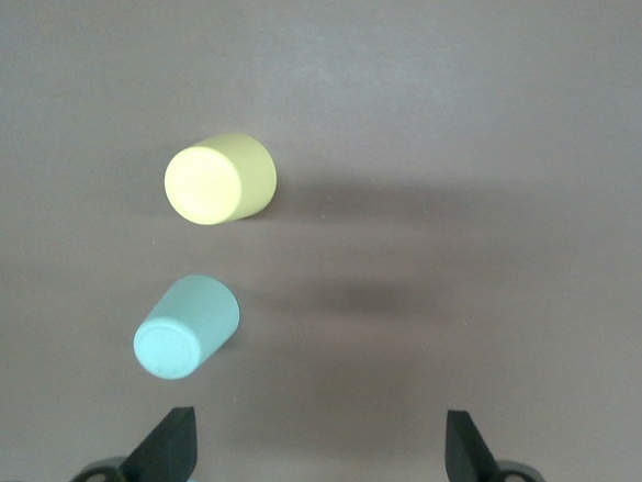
How far away does the light blue cup at 193,318 sit from the point where this was shot? (in cm) Digits only. 35.3
How far apart sideways are the gripper tips and the light blue cup at 193,318, and in what direction? (in cm) Digits only. Count right as positive. -12.1
How far is the yellow cup at 221,180 laterally from where the fingertips are? (in cm) Digits only. Positive means right. -8.3
Teleop check: in the wrist view, should I jog up or down to line up with the yellow cup at 221,180, and how far? (in cm) Digits only. Count down as positive. -10.3
How far must you still advance to be level with the yellow cup at 221,180? (in cm) Digits only. 15.2
